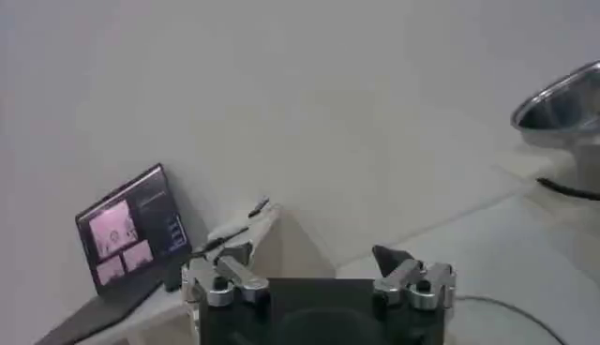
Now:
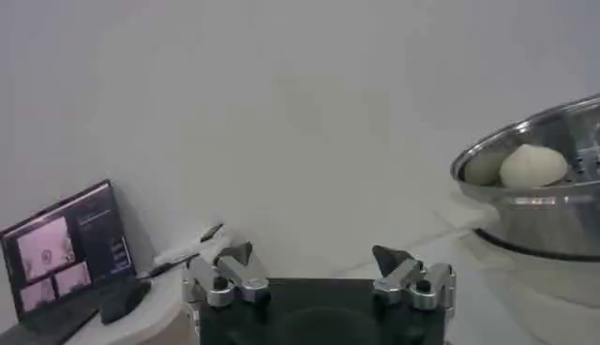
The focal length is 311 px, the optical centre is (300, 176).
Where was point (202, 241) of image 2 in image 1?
[250, 216]
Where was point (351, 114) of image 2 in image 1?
[393, 78]
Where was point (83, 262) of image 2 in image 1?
[145, 241]
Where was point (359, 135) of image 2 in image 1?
[403, 99]
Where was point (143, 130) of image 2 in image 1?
[189, 113]
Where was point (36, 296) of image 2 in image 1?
[109, 272]
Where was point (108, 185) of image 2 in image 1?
[160, 168]
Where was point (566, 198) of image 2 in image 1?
out of view
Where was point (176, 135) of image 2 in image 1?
[219, 115]
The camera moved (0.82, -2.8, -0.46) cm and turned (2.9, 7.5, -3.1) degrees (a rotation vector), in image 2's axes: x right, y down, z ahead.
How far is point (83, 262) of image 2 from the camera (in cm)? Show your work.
In image 1: (145, 241)
Lens distortion: small
Corrected for the turn = (145, 241) rotated by (-2.9, -7.5, 3.1) degrees = (84, 253)
Parallax in y = 253 − 262 = -9 px, too small to triangulate
Estimated depth ≈ 81.3 cm
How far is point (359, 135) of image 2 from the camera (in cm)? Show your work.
In image 1: (403, 99)
Lens distortion: small
Corrected for the turn = (403, 99) rotated by (-2.9, -7.5, 3.1) degrees = (362, 122)
Parallax in y = 122 − 135 = -13 px
Pixels from centre = 122 − 176 = -54 px
Depth = (focal length × move down − pixels from centre × move ahead) / parallax = (311 × (-2.8) − (-54) × (-0.46)) / (-13) = (-870.8 − 24.84) / (-13) = -895.64 / (-13) = 68.9 cm
